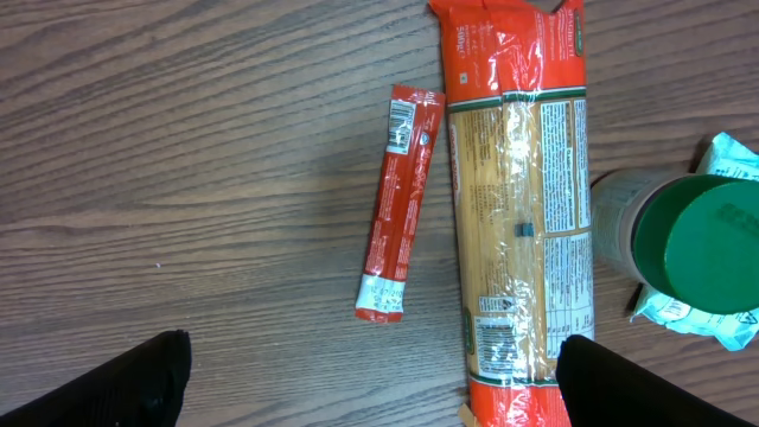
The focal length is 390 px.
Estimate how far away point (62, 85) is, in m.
0.246
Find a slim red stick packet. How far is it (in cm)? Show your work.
Pixel: (418, 104)
Edges: (380, 322), (420, 89)
Size in the image = √((420 - 380)² + (322 - 89)²) = 236 px
Real size ≈ 15.6 cm
Depth = focal length × real size / size in the image = 390 × 15.6 / 236 = 25.8 cm
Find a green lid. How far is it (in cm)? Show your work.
Pixel: (696, 236)
Edges: (696, 176), (696, 306)
Size in the image = 306 - 176 = 130 px
Real size ≈ 6.3 cm
Depth = focal length × real size / size in the image = 390 × 6.3 / 130 = 18.9 cm
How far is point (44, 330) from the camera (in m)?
0.275
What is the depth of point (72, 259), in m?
0.266
